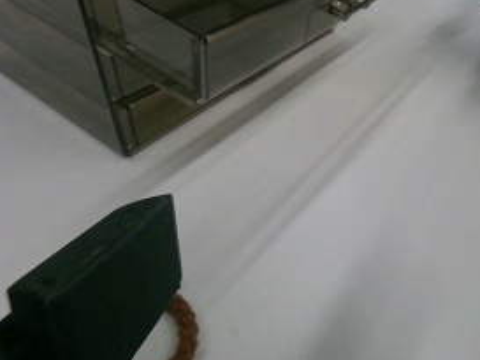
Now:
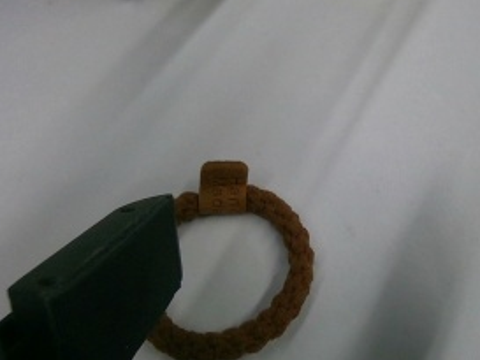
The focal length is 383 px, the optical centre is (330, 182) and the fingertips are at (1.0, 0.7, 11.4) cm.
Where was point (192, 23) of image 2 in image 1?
[162, 178]
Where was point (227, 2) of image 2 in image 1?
[191, 166]
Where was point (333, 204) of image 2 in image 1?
[226, 310]
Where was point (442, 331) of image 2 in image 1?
out of view
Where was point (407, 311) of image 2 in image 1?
out of view
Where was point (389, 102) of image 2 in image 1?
[289, 242]
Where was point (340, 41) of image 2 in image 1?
[263, 197]
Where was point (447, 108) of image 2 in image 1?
[334, 250]
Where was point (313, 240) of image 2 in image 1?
[202, 335]
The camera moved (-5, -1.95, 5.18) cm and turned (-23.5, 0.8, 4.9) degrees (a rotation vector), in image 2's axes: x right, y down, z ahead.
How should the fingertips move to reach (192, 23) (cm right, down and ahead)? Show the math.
In image 1: (162, 178)
Lens distortion: small
With the camera's turn undone = (162, 178) rotated by (23.5, -0.8, -4.9) degrees = (134, 27)
Shift in x = 134 − 192 = -58 px
Pixels from centre = 134 − 330 = -196 px
Depth = (focal length × move right − pixels from centre × move ahead) / shift = (383 × (-5) − (-196) × 5.18) / (-58) = (-1915 − (-1015.28)) / (-58) = -899.72 / (-58) = 15.5 cm
Right of the camera = (x − centre x) × depth / focal length = (192 − 330) × 15.5 / 383 = -5.6 cm
Down from the camera = (y − centre y) × depth / focal length = (23 − 182) × 15.5 / 383 = -6.4 cm
Offset = (right, down, depth) − fingertips = (-5.6, -6.4, 15.5) − (1.0, 0.7, 11.4) = (-6.6, -7.1, 4.1) cm
If I closed now, would that point be between the fingertips? no
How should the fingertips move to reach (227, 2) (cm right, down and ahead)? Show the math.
In image 1: (191, 166)
Lens distortion: small
With the camera's turn undone = (191, 166) rotated by (23.5, -0.8, -4.9) degrees = (162, 10)
Shift in x = 162 − 227 = -65 px
Pixels from centre = 162 − 330 = -168 px
Depth = (focal length × move right − pixels from centre × move ahead) / shift = (383 × (-5) − (-168) × 5.18) / (-65) = (-1915 − (-870.24)) / (-65) = -1044.76 / (-65) = 16.1 cm
Right of the camera = (x − centre x) × depth / focal length = (227 − 330) × 16.1 / 383 = -4.3 cm
Down from the camera = (y − centre y) × depth / focal length = (2 − 182) × 16.1 / 383 = -7.6 cm
Offset = (right, down, depth) − fingertips = (-4.3, -7.6, 16.1) − (1.0, 0.7, 11.4) = (-5.3, -8.3, 4.7) cm
If I closed now, would that point be between the fingertips? no
